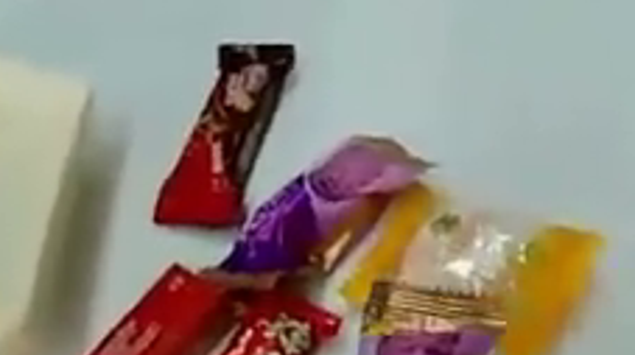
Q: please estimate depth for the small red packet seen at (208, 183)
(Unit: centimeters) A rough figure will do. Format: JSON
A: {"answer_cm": 21}
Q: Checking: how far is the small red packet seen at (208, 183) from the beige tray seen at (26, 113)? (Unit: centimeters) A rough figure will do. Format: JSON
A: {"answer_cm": 12}
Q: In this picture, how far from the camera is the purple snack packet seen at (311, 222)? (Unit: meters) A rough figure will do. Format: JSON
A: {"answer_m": 0.19}
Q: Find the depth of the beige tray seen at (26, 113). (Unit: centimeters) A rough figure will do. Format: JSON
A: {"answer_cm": 25}
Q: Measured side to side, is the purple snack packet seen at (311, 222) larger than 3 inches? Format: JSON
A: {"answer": false}
